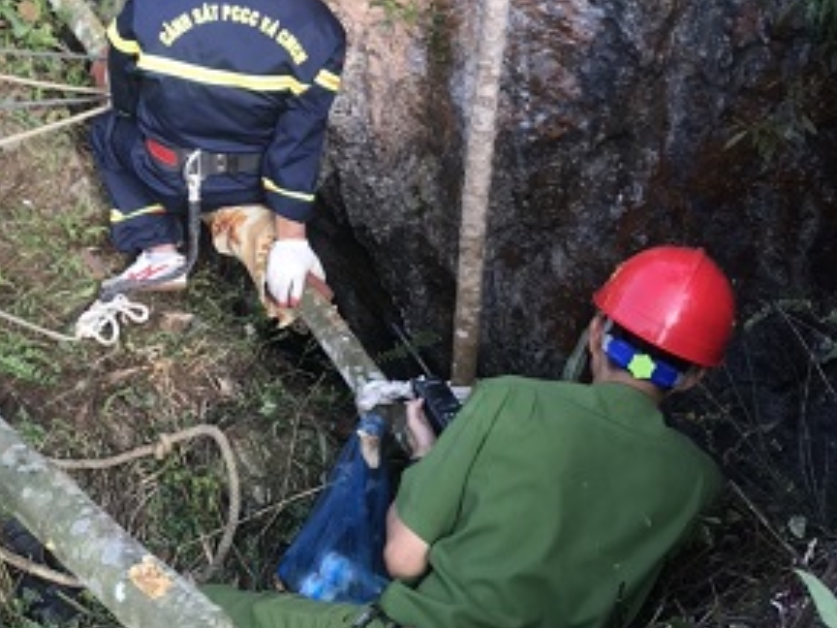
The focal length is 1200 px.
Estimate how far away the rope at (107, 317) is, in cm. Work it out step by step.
Endpoints: (79, 341), (134, 299)
Real size: about 25.2 cm
Size in pixels = sqrt((134 - 79)^2 + (341 - 299)^2) = 69 px
Depth = focal length * real size / size in pixels = 1200 * 25.2 / 69 = 438.3 cm
